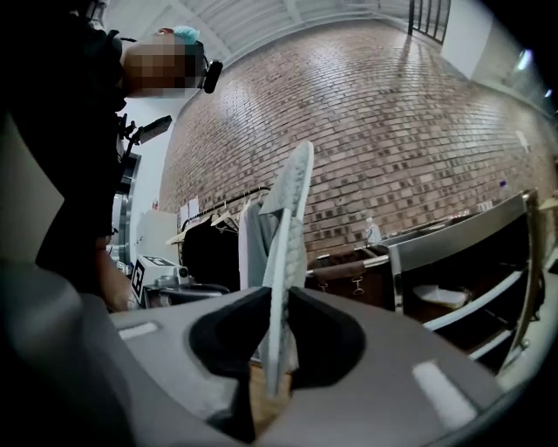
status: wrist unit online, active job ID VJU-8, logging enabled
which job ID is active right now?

The active job ID is VJU-8.

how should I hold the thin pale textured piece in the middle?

gently, keep it upright, don't bend it

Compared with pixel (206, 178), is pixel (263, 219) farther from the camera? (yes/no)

no

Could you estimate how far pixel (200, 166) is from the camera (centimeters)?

145.9 cm

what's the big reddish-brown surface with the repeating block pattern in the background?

That's a brick wall.

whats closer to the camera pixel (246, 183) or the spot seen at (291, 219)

the spot seen at (291, 219)

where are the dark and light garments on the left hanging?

They're on hangers on a clothes rail.

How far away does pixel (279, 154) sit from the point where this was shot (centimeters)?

100.2 cm

